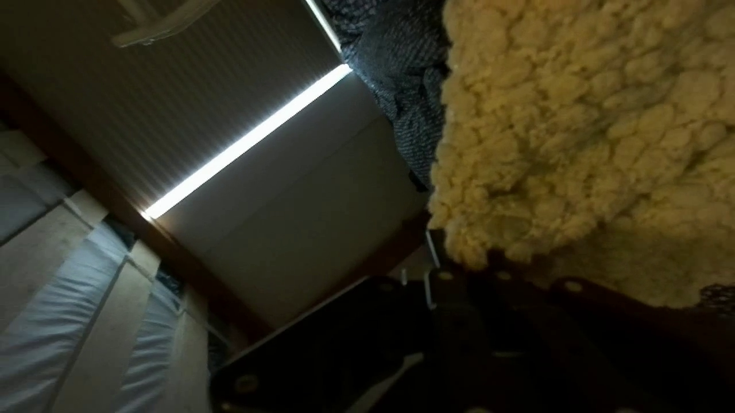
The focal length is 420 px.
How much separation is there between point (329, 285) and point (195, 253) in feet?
1.232

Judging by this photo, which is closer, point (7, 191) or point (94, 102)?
point (7, 191)

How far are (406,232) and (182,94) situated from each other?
699 mm

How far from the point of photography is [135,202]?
3.165 feet

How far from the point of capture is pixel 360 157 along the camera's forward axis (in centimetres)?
117.6

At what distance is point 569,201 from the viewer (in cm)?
13.4

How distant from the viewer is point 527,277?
5.79 inches

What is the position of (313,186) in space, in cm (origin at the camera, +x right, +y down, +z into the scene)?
(-15.3, -5.9, 114.1)

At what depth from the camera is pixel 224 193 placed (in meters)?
1.046

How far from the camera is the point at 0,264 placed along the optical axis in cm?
54.9

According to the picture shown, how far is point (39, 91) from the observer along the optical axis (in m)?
0.848

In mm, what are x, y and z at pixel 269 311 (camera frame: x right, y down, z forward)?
(-279, 285, 1160)

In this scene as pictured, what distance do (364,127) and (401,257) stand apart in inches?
15.16

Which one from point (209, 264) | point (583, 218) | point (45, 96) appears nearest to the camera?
point (583, 218)

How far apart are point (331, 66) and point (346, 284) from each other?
60.7cm

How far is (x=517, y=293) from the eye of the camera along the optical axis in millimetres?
116

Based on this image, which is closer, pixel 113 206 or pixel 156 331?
pixel 156 331

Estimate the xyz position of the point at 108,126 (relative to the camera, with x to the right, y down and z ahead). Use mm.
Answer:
(-563, -177, 909)

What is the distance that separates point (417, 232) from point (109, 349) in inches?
32.79

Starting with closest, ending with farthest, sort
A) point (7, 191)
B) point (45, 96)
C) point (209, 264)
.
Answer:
1. point (7, 191)
2. point (45, 96)
3. point (209, 264)

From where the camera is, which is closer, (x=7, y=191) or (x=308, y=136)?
(x=7, y=191)

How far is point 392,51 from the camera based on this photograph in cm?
50.8

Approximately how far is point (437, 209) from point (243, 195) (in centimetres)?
98.1
